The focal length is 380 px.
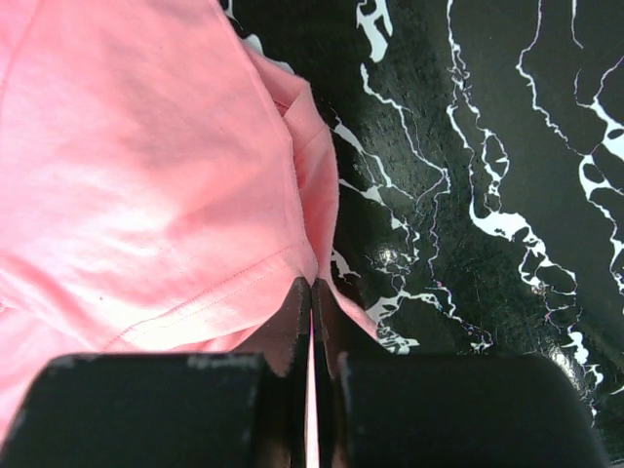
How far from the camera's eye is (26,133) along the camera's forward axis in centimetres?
16.3

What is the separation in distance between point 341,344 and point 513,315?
0.179m

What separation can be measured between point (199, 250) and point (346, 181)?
7.9cm

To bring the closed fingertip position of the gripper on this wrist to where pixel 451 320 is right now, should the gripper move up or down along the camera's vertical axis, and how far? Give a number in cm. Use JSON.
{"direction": "down", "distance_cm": 2.9}

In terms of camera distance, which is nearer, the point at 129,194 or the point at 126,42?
the point at 126,42

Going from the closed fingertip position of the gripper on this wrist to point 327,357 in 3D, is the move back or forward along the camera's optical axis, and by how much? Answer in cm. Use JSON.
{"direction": "back", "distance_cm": 7.2}

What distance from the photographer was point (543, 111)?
0.569 feet

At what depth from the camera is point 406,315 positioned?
0.728 ft

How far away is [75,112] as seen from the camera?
0.160 meters

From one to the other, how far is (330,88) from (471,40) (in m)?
0.063

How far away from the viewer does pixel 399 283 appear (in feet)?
0.696

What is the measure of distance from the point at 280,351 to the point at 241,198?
0.362 feet

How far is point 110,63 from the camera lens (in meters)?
0.154

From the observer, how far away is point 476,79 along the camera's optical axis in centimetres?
16.7

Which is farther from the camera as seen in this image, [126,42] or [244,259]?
[244,259]

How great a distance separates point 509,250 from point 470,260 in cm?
2.1

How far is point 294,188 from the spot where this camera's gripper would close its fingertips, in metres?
0.048

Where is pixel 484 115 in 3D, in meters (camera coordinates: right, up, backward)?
(0.077, 0.056, -0.174)

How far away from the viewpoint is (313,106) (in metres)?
0.165

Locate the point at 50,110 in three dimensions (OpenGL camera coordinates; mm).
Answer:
(-113, 54, -160)

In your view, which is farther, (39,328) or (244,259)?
(39,328)

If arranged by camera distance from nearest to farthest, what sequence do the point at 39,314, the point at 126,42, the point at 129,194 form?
1. the point at 126,42
2. the point at 129,194
3. the point at 39,314

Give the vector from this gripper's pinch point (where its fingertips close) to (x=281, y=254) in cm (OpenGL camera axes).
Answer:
(-1.5, 1.1, -4.0)

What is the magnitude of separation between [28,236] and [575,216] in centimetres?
27.6

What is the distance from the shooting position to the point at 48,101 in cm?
15.9

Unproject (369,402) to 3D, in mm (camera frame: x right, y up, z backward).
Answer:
(4, -14, -32)

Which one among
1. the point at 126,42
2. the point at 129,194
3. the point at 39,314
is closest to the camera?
the point at 126,42
